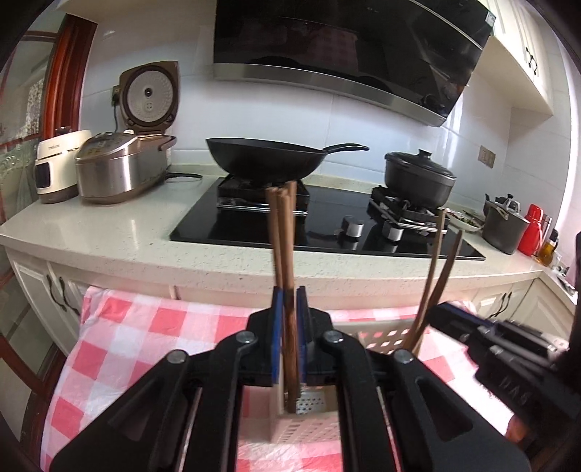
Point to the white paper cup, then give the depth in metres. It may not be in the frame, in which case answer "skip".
skip
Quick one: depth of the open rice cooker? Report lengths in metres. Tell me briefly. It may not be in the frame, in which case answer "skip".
Approximately 0.437 m.
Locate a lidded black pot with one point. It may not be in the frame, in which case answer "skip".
[417, 178]
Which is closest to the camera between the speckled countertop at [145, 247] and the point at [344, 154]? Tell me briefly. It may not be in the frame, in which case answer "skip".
The speckled countertop at [145, 247], I think.
